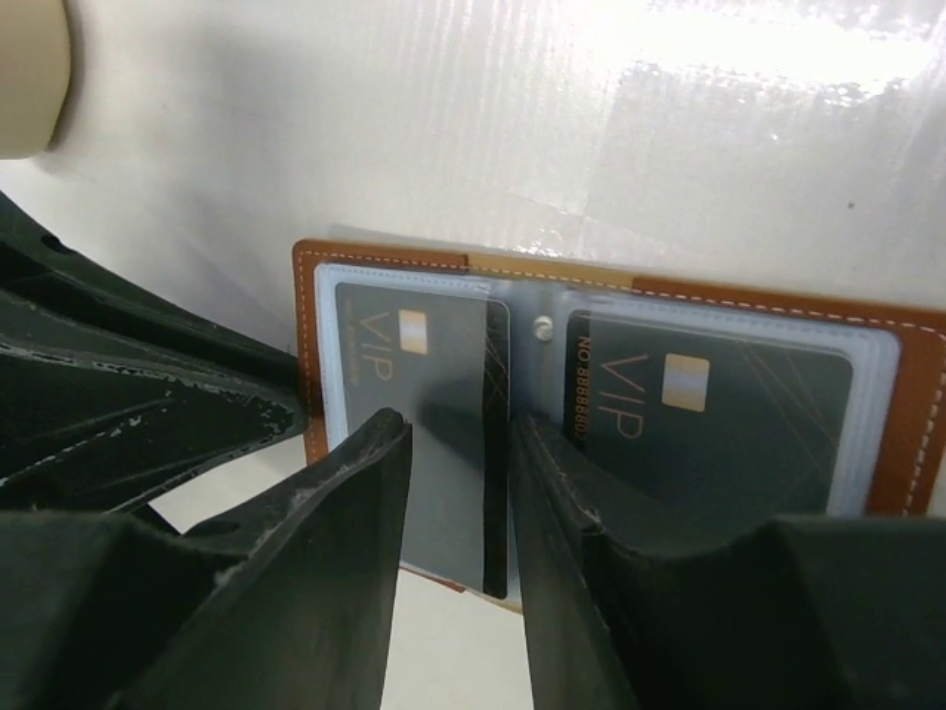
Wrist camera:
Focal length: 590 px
Straight-line distance, gripper fingertips to the black credit card near <720, 425> in cm? Roughly is fine.
Roughly 6 cm.
